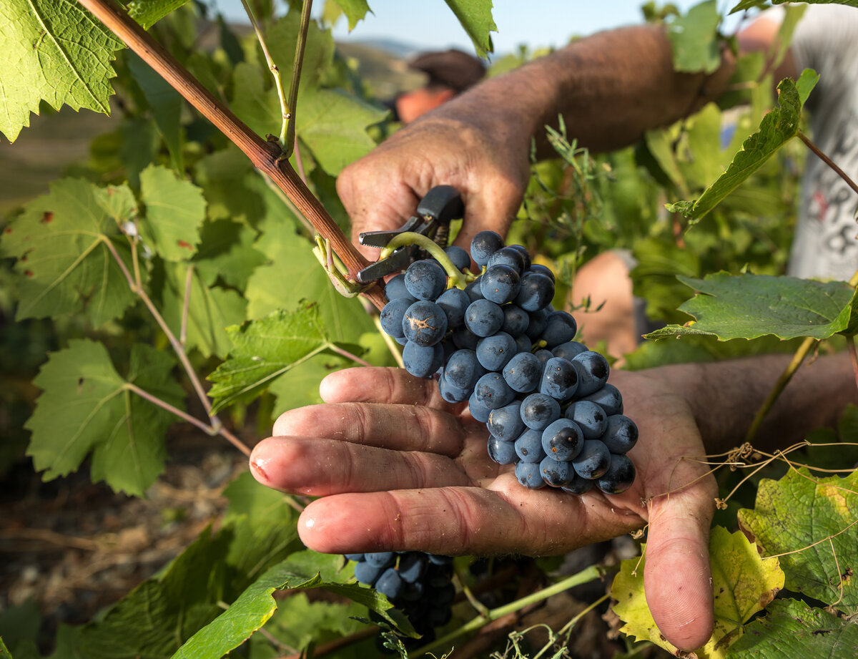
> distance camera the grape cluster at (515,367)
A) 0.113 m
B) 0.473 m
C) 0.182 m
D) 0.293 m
D)
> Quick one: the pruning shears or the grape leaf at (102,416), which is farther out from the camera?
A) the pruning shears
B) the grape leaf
B)
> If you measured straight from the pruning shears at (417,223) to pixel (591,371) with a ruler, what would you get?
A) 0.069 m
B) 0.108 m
B)
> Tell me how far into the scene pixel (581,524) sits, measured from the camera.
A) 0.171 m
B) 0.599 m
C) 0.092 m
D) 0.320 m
D)
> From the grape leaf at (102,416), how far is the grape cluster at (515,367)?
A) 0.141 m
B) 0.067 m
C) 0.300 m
C)
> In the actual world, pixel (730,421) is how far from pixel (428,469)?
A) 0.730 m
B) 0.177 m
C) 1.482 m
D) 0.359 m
B)
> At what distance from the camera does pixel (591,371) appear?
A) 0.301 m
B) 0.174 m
A)
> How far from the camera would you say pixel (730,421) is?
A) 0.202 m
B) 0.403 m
B)
